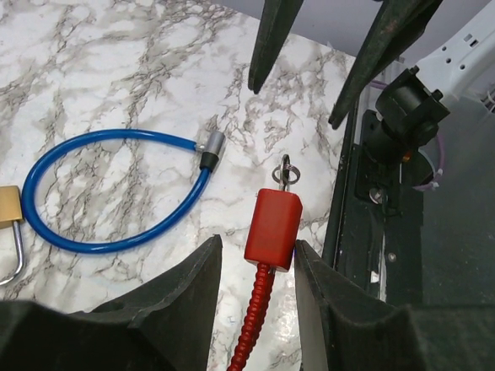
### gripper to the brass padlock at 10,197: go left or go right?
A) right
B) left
B

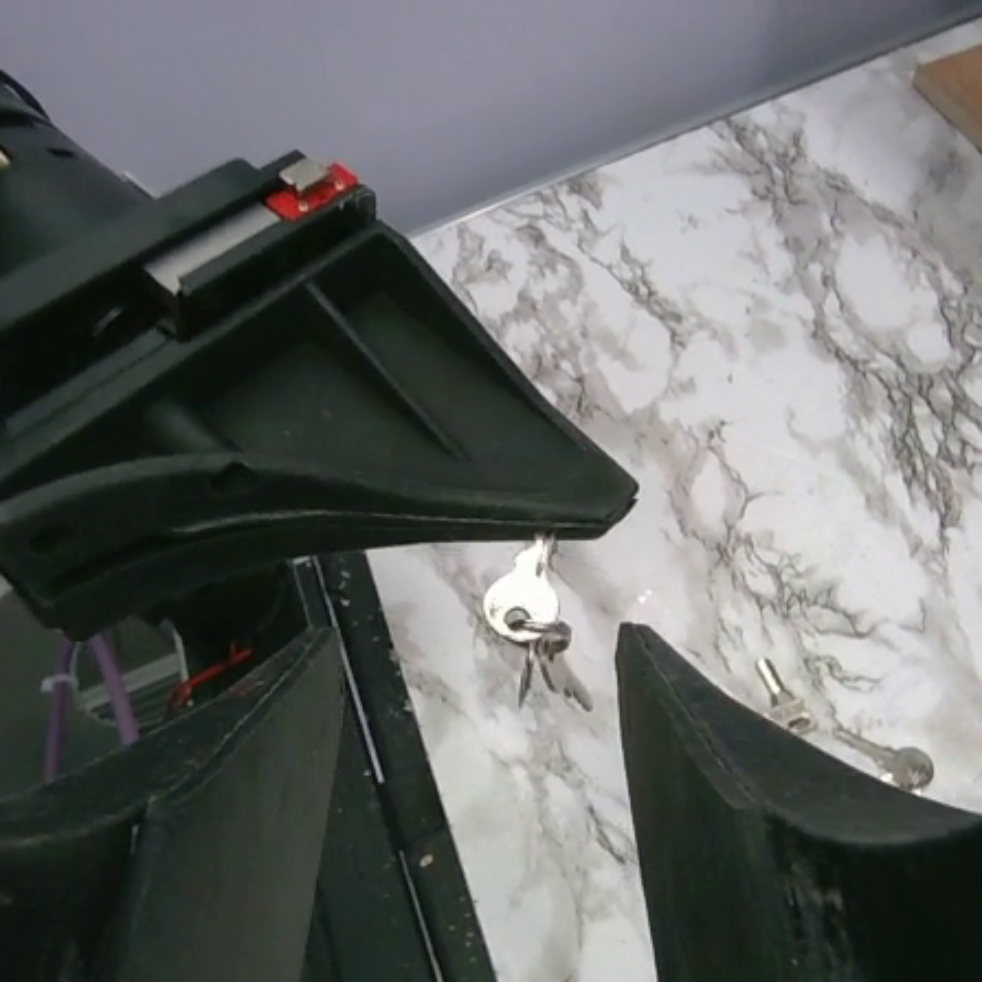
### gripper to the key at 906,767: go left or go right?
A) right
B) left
A

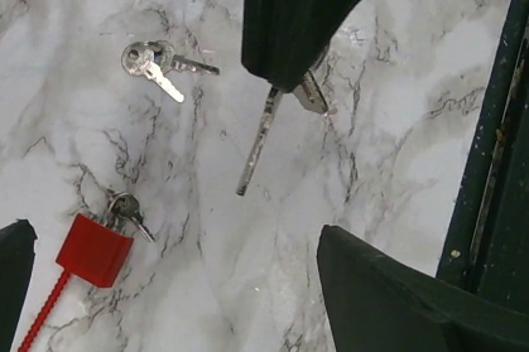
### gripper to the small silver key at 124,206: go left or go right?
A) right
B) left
B

